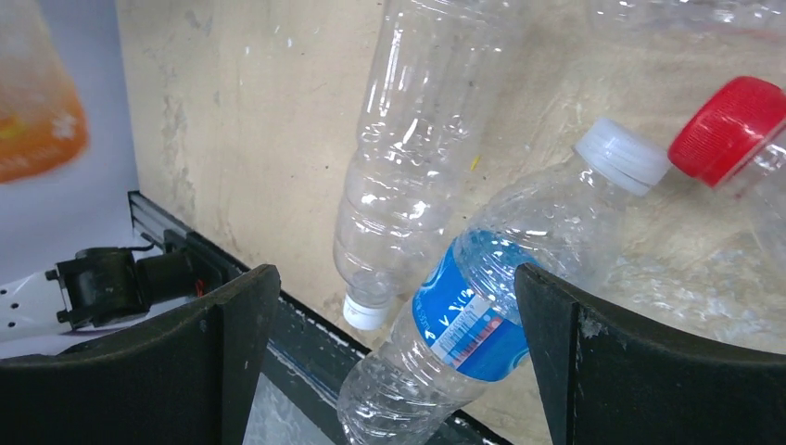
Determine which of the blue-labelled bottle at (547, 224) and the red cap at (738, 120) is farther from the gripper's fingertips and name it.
the red cap
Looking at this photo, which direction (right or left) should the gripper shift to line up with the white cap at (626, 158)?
right
